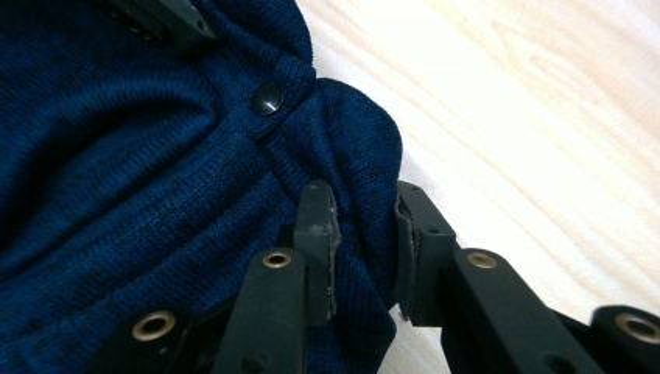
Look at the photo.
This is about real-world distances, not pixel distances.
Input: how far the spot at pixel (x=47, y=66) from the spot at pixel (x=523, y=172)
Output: 7.3 inches.
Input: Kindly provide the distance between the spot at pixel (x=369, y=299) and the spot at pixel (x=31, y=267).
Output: 3.8 inches.
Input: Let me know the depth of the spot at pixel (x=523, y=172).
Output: 5.8 inches.
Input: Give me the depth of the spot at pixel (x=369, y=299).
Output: 3.3 inches.
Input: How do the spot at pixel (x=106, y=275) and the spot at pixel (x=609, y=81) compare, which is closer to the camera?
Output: The spot at pixel (x=106, y=275).
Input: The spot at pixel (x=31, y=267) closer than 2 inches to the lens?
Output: No.
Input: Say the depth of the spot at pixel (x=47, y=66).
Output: 4.3 inches.
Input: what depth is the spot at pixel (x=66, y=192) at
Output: 3.9 inches.
